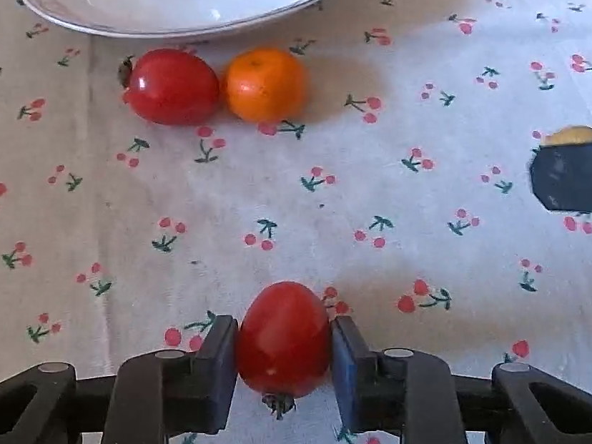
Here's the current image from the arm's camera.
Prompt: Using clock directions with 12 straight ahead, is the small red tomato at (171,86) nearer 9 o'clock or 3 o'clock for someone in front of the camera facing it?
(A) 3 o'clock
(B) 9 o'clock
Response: A

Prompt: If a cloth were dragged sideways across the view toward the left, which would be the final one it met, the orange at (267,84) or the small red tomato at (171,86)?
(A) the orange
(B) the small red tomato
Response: B

